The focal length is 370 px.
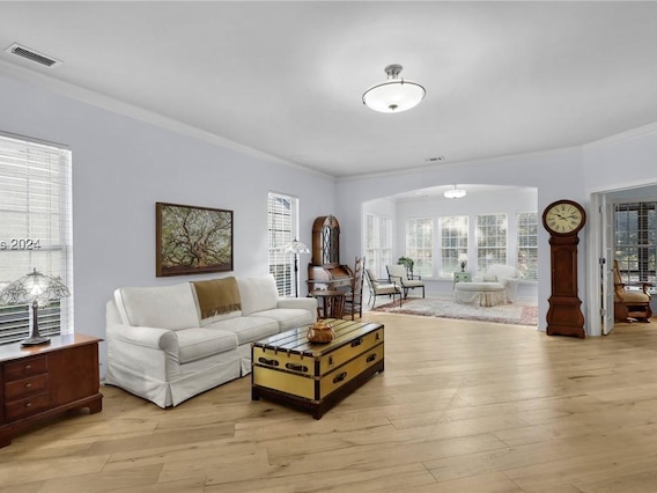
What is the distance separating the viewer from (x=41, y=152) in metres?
3.11

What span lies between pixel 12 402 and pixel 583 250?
6574 millimetres

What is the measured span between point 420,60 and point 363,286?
5.31 m

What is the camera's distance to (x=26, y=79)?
9.69 feet

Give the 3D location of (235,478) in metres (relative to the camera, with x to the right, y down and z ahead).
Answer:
(-0.53, 1.31, 2.06)

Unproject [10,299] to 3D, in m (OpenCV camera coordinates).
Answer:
(-2.23, 0.37, 2.53)

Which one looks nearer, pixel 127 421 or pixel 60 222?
pixel 127 421

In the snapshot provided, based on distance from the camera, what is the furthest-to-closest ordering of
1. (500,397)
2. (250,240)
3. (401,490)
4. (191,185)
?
1. (250,240)
2. (191,185)
3. (500,397)
4. (401,490)

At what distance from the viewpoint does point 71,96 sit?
10.6 ft

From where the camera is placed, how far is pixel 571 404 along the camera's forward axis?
9.99 feet

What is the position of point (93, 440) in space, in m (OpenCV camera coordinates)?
(-1.61, 1.32, 2.47)

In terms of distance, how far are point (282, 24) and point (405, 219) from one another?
8.32 meters

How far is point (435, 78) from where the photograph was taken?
311 centimetres

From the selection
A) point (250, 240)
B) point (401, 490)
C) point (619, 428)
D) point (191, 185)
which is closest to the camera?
point (401, 490)

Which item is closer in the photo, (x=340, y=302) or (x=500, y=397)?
(x=500, y=397)

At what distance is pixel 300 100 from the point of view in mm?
3567

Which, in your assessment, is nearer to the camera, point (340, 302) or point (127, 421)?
point (127, 421)

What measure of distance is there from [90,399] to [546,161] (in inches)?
250

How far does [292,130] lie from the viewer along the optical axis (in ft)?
14.7

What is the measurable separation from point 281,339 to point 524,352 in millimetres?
3087

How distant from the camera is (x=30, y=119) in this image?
301 cm

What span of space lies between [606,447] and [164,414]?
3.10 meters

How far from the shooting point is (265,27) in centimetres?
237
